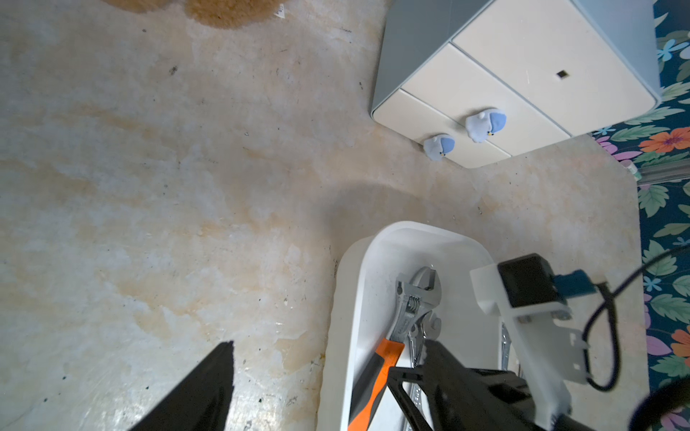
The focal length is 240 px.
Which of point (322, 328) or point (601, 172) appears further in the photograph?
point (601, 172)

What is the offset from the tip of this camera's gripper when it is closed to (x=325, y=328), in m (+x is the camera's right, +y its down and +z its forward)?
(-0.009, 0.047, 0.131)

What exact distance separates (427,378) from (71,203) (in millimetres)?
234

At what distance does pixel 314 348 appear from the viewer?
0.722 feet

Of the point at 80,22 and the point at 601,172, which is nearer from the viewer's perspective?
the point at 80,22

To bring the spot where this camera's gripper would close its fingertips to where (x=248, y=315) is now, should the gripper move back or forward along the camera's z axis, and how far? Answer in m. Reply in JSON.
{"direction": "forward", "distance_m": 0.105}

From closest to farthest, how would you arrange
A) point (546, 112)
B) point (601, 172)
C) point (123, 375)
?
1. point (123, 375)
2. point (546, 112)
3. point (601, 172)

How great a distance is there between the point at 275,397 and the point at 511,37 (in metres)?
0.31

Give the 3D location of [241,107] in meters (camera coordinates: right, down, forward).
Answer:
(-0.083, -0.091, 0.215)

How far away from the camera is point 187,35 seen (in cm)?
20.2

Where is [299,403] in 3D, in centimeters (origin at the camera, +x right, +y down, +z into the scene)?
(-3.0, 15.2, 20.9)

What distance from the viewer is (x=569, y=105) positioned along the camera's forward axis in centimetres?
20.1

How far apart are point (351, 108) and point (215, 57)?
0.14m

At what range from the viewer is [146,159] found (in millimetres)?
182

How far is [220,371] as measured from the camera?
73mm

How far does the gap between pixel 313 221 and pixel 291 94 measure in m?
0.12

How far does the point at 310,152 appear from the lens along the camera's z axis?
0.781 ft

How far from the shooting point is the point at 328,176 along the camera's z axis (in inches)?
9.60

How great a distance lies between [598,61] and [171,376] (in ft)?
1.19

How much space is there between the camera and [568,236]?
434mm

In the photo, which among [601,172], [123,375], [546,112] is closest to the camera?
[123,375]

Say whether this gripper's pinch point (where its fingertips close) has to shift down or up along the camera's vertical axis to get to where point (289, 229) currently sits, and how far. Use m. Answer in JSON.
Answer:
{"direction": "up", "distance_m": 0.039}

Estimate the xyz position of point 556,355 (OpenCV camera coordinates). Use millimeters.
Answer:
(135, 79, 146)

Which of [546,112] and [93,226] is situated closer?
[93,226]

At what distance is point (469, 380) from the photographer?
7.3 centimetres

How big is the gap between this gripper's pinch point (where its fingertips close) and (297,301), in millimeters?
129

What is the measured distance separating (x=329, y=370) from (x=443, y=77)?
246 millimetres
